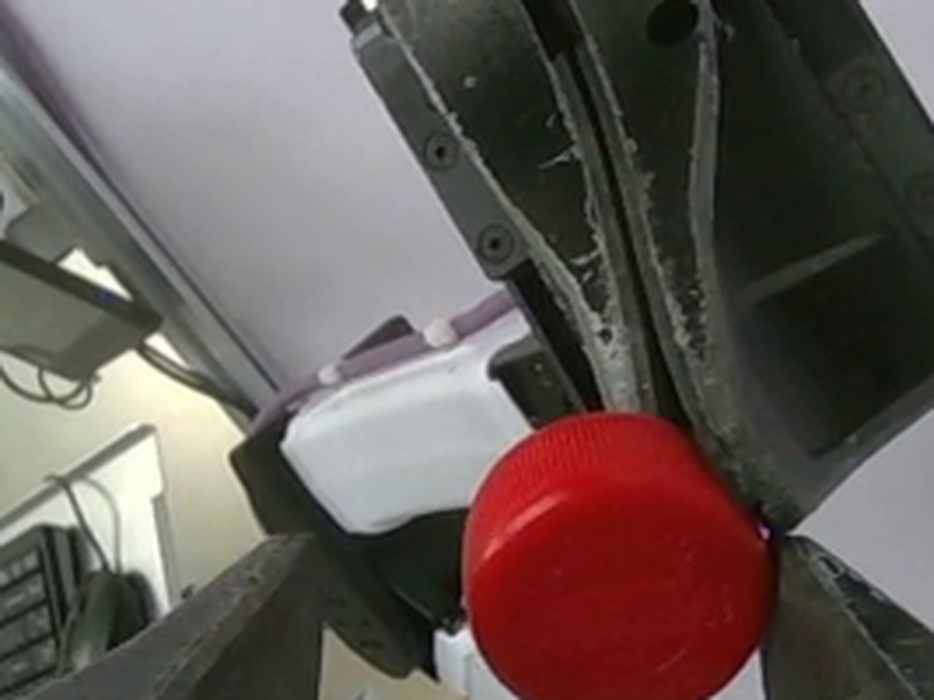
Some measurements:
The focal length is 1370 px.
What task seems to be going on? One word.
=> Grasping
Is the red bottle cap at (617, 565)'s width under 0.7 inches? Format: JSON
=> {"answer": false}
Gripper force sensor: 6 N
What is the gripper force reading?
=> 6 N
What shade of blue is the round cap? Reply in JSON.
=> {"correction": "The round cap is not blue", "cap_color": "red"}
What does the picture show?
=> A red ridged cap sits between the dark jaws of a gripper, with white and black equipment, a pale surface and a keyboard-like object in the background.
